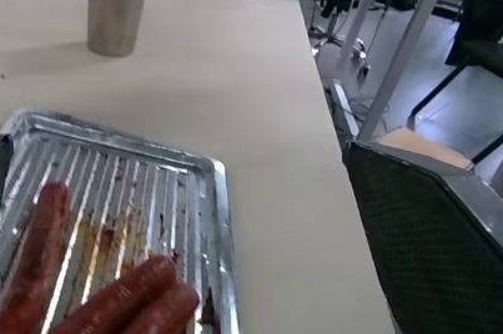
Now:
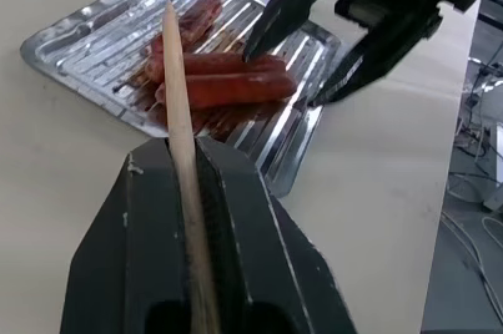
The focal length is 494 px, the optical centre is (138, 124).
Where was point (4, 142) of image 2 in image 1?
out of view
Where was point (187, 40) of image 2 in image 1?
[42, 297]
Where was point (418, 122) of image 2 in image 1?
[330, 248]
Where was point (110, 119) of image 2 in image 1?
out of view
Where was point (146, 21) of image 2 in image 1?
out of view
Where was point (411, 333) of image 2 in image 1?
out of view
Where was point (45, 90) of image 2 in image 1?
out of view
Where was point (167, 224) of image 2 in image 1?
on the gripper
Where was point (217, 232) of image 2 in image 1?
on the gripper
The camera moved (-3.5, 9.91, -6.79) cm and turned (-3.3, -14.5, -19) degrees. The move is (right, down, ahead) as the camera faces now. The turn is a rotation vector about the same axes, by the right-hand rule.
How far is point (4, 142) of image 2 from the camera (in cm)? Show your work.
Same point in image 1: out of view, so can't triangulate
Depth by eye ≈ 19.4 cm
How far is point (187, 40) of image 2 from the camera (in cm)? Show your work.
Same point in image 1: (42, 297)
Lens distortion: small
With the camera's turn undone = (42, 297) rotated by (3.3, 14.5, 19) degrees = (123, 243)
Shift in y = 243 - 40 = 203 px
Pixels from centre = 243 - 124 = 119 px
Depth = (focal length × move down - pixels from centre × move ahead) / shift = (494 × 9.91 - 119 × (-6.79)) / 203 = (4895.54 - (-808.01)) / 203 = 5703.55 / 203 = 28.1 cm
